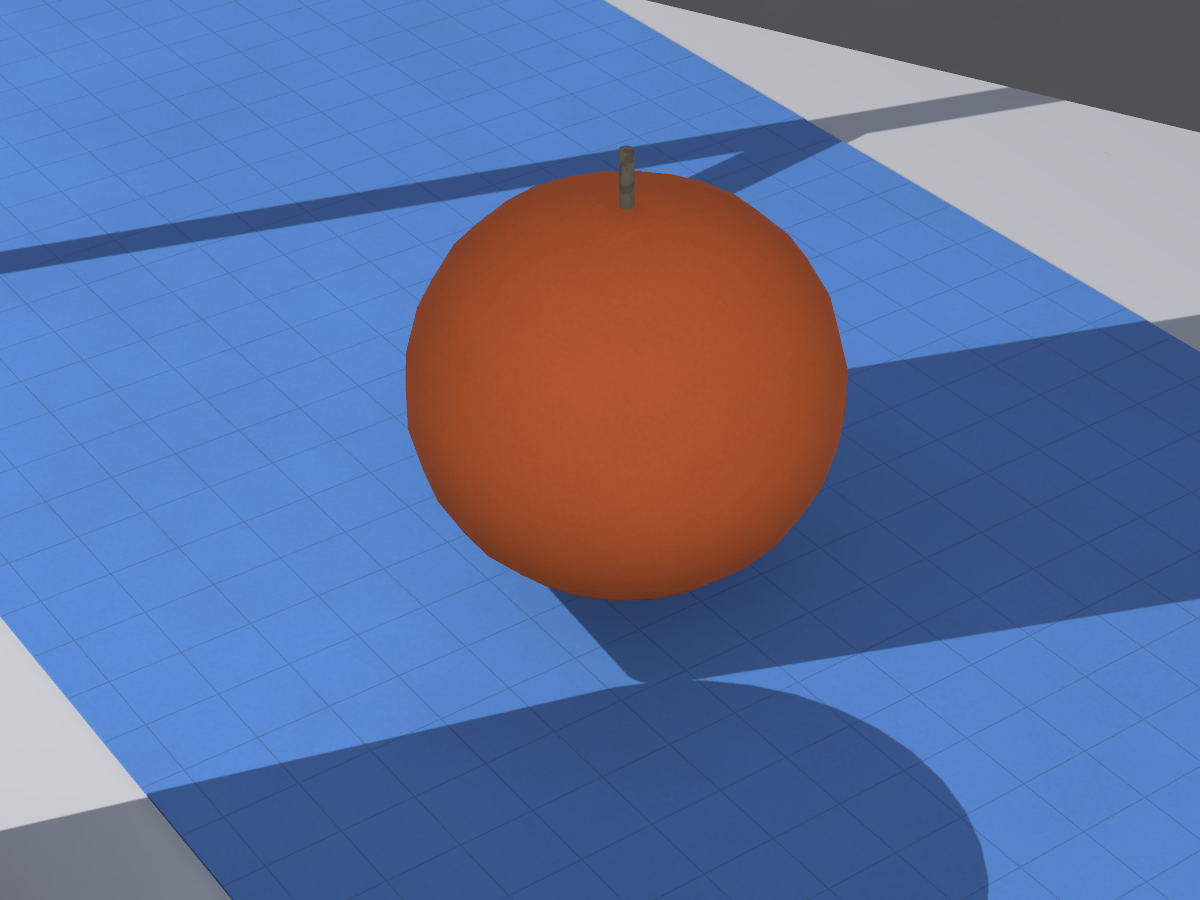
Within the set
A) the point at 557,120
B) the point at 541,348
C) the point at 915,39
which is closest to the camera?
the point at 541,348

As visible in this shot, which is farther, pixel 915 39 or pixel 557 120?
pixel 915 39

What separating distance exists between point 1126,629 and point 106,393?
19.8 cm

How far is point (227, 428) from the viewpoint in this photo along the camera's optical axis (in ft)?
1.534

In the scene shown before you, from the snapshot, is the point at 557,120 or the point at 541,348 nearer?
the point at 541,348

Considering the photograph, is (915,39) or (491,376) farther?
(915,39)

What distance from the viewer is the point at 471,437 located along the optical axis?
1.285ft

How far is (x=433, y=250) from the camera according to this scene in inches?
20.57

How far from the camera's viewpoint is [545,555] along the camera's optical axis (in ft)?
1.303

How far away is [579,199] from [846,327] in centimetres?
11.1

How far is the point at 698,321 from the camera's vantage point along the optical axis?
0.384m

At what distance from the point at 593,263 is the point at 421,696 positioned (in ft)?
0.252

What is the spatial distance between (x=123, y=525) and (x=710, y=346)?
122 mm

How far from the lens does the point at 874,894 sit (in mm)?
366

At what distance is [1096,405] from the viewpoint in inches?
18.64

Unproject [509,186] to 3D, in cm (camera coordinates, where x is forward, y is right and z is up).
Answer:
(54.5, -2.0, 5.8)

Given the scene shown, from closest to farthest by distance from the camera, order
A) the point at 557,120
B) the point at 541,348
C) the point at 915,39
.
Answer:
the point at 541,348, the point at 557,120, the point at 915,39

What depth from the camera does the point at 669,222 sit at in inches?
15.53

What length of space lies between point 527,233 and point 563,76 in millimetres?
202

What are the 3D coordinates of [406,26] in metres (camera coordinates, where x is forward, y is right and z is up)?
(0.613, -0.048, 0.105)

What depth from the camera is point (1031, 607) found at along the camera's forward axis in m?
0.422

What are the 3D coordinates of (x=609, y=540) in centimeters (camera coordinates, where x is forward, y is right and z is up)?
(39.0, 0.2, -1.4)

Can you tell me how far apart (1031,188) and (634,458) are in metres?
0.195
